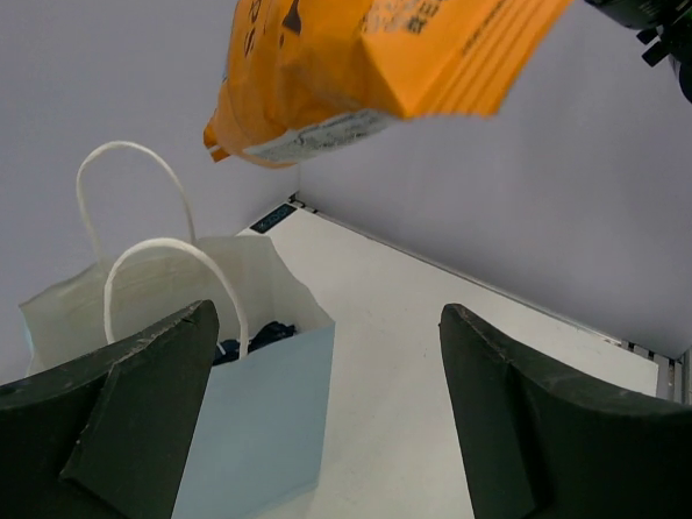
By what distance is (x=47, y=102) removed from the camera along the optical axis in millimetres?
474

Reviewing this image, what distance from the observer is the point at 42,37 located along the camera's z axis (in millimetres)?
447

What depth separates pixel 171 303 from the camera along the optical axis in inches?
16.69

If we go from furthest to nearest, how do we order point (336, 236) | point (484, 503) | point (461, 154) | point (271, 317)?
point (336, 236), point (461, 154), point (271, 317), point (484, 503)

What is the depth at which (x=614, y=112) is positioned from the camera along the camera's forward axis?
0.600 m

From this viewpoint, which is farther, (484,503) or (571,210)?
(571,210)

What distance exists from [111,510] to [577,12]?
2.249ft

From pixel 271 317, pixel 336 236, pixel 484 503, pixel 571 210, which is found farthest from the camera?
pixel 336 236

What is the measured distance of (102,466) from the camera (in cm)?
8.1

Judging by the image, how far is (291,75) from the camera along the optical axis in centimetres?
11.2

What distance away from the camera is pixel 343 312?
70.2 cm

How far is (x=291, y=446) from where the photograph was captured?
40.9 cm

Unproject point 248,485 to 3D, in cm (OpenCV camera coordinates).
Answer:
(-9.0, 20.8, 41.6)

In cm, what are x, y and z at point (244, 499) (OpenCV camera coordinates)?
(-9.6, 22.9, 43.0)

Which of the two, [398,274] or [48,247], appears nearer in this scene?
[48,247]

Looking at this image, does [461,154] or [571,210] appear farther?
[461,154]

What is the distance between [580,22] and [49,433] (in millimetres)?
689

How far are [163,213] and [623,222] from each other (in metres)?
0.676

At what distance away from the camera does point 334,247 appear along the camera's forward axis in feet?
2.701

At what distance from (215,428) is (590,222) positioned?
1.998 feet

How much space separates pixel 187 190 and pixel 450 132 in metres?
0.423

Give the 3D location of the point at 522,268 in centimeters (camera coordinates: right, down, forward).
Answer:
(30.1, 1.5, 77.8)

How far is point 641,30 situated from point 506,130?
40.2cm
